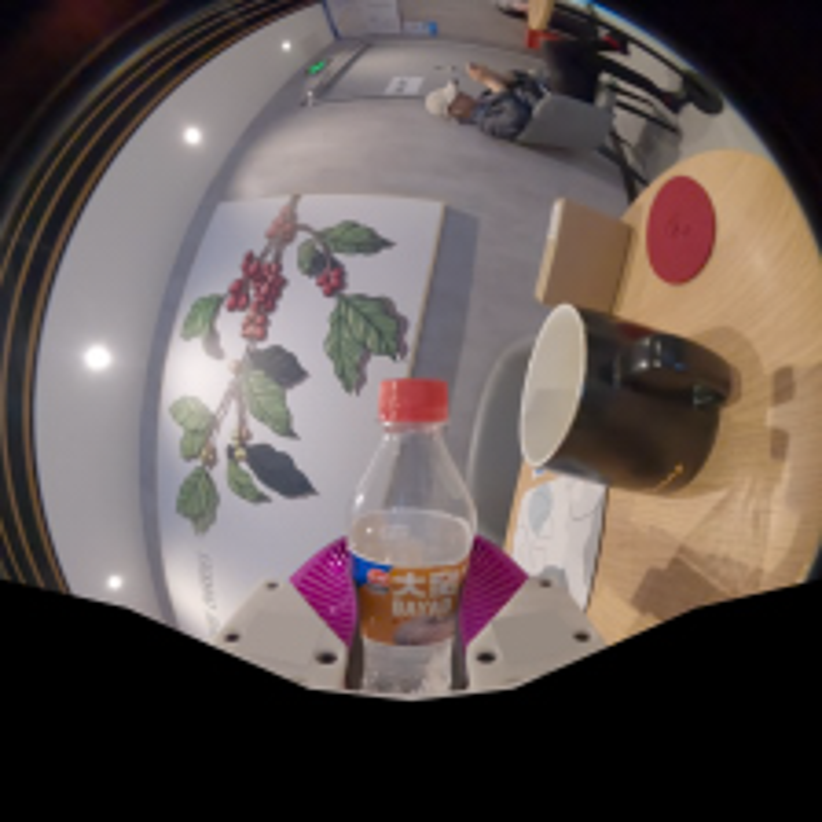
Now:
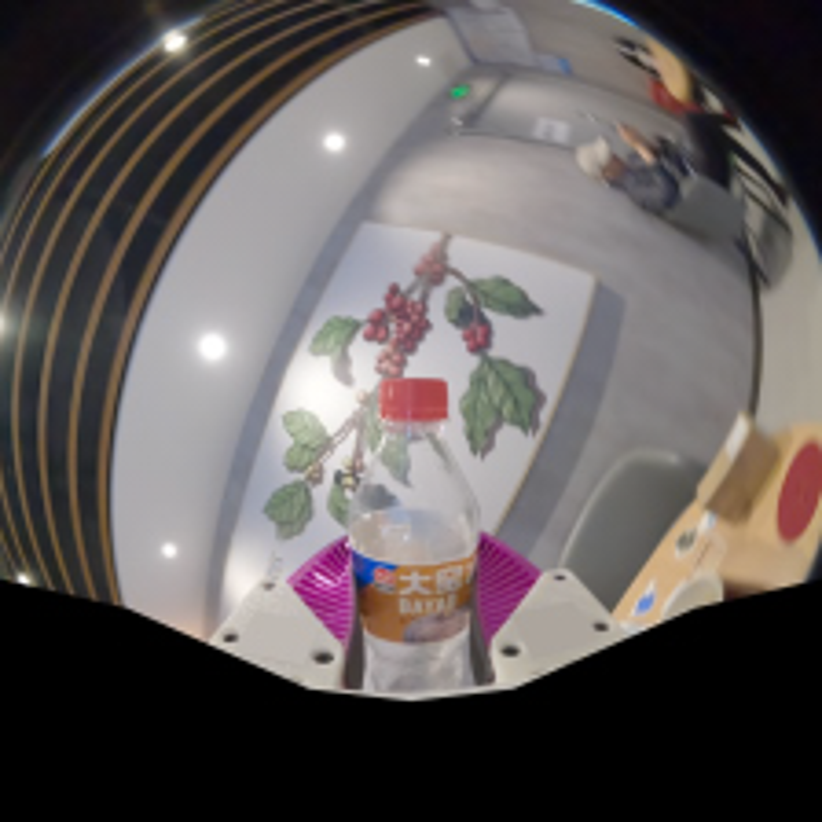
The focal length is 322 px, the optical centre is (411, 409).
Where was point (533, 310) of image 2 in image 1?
[383, 243]
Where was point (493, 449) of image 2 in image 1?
[366, 382]
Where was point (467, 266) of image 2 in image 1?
[316, 219]
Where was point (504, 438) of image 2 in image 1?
[374, 369]
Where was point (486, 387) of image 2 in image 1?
[346, 324]
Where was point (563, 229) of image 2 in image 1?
[409, 168]
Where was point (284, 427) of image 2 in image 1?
[173, 419]
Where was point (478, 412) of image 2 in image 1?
[344, 350]
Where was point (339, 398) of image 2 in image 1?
[214, 373]
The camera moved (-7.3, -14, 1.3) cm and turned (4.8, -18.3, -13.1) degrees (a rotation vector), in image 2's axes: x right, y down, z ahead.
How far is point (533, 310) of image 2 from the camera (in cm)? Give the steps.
Match in image 1: (383, 243)
Lens distortion: too large to triangulate
Depth ~ 115.2 cm
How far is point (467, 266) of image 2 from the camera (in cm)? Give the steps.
Match in image 1: (316, 219)
Lens distortion: too large to triangulate
Depth ~ 127.9 cm
